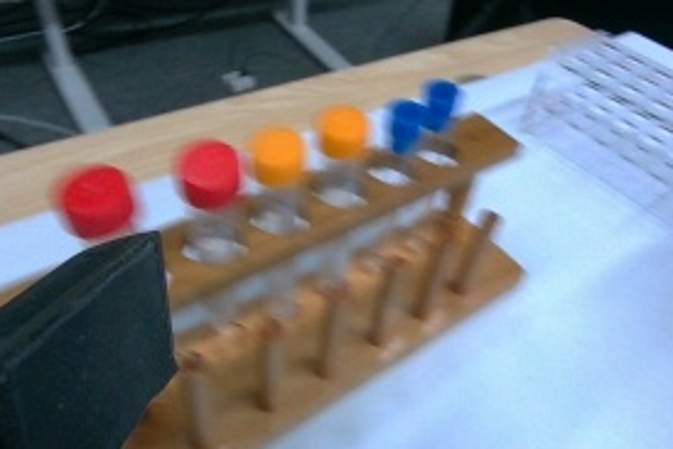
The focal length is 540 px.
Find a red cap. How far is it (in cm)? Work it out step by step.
Location: (210, 160)
Opposite edges: (208, 141), (208, 207)
Apparent size = 207 - 141 = 66 px
Real size ≈ 2.2 cm
Distance from the camera = focal length * real size / apparent size = 540 * 2.2 / 66 = 18.0 cm
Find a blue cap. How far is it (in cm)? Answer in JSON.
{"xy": [408, 111], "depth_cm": 22.1}
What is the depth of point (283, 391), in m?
0.238
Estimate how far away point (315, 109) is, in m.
0.468
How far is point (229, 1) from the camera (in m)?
1.982
